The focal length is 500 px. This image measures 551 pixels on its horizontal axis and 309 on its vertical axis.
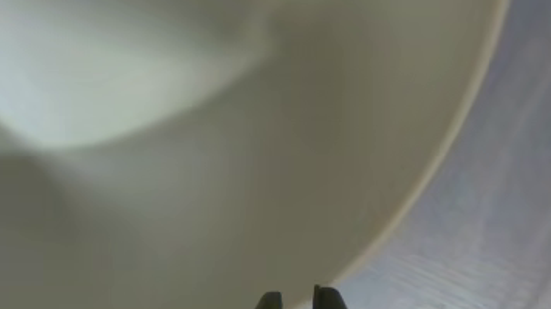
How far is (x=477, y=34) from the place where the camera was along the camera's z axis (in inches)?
4.34

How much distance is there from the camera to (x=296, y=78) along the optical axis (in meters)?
0.15

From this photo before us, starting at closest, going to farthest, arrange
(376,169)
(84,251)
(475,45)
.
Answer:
(475,45)
(376,169)
(84,251)

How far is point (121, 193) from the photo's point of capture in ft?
0.54

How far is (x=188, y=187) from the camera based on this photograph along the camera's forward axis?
161mm

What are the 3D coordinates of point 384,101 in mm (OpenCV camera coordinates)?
(30, -14, 135)

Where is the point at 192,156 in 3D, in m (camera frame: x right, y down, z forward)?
(-0.027, 0.001, 0.164)

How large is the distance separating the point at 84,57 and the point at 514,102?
14.4 centimetres

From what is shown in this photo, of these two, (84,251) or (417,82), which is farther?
(84,251)

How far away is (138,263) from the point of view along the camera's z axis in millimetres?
151

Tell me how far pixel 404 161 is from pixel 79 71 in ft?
0.35

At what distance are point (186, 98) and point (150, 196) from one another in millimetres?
34

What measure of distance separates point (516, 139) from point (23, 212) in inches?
6.49

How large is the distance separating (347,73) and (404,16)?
0.02 metres

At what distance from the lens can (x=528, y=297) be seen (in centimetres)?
18.8

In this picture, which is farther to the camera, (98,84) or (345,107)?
(98,84)

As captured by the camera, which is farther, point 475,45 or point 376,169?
point 376,169

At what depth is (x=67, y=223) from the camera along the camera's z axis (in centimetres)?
16.0

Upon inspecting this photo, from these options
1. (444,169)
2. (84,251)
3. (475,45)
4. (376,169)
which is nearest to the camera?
(475,45)

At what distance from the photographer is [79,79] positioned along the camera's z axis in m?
0.17

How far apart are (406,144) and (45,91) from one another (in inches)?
4.61

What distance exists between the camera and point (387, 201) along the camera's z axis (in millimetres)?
125

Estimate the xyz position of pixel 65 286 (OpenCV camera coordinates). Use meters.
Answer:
(-0.060, 0.038, 0.147)
